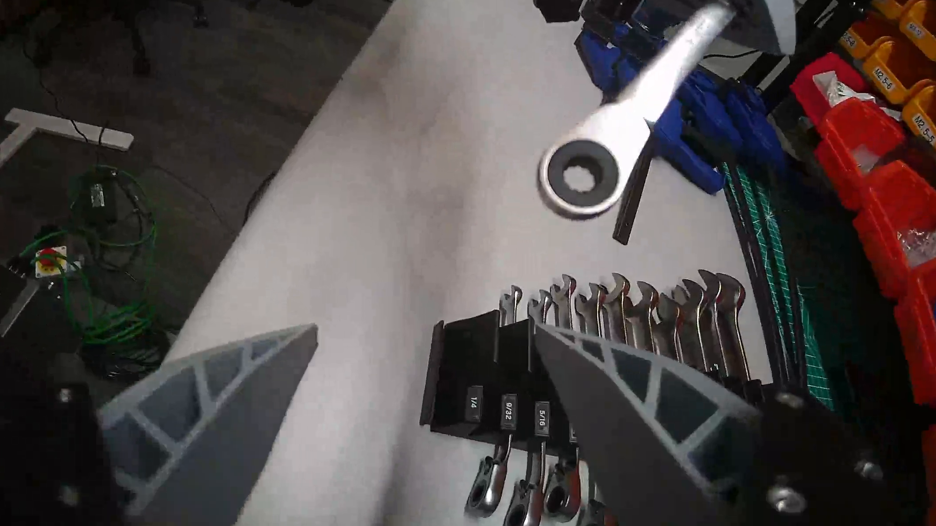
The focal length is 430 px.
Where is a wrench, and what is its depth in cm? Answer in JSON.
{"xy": [484, 499], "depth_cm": 17.9}
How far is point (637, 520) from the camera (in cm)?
7.3
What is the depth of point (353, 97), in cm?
34.0
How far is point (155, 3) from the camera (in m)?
1.701
